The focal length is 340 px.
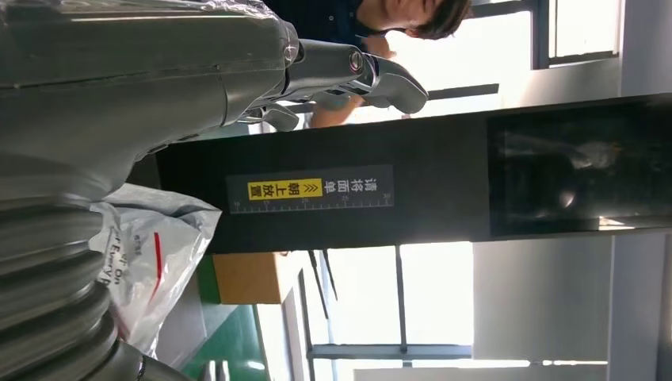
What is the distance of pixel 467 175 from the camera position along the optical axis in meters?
0.387

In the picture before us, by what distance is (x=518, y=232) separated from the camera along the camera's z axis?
0.388 m

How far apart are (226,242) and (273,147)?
14.3 cm

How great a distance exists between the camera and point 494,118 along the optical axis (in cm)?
37.2

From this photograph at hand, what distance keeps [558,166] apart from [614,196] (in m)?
0.067

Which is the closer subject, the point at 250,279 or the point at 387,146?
the point at 387,146

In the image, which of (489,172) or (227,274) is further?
(227,274)

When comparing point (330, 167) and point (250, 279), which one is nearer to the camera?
point (330, 167)

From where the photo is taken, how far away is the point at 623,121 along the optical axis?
35.1 cm

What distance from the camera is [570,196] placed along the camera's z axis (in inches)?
14.68

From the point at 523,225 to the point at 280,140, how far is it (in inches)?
11.76

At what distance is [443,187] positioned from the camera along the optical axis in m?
0.393

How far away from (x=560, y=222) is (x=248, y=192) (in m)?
0.368

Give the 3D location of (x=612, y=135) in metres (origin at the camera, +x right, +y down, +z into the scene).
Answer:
(0.290, -0.056, 0.356)

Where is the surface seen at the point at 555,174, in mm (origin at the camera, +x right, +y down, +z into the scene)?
(240, -15, 372)

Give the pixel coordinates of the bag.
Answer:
(150,255)

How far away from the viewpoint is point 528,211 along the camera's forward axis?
382 millimetres

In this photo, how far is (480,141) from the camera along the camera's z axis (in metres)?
0.379
